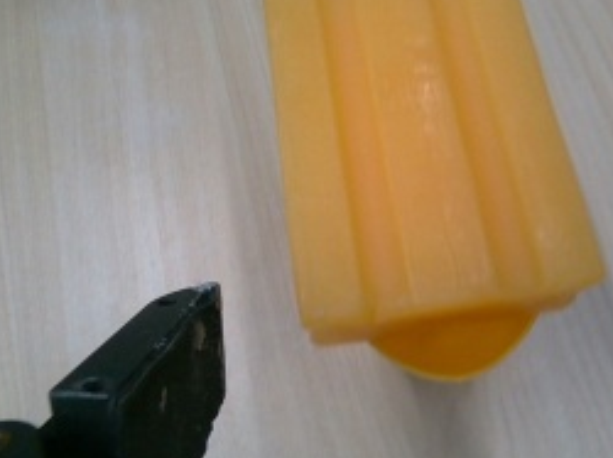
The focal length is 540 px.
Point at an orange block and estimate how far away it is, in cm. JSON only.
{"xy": [442, 243], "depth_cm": 12.4}
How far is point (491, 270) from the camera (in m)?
0.12
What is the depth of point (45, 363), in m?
0.20
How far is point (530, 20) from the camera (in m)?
0.25
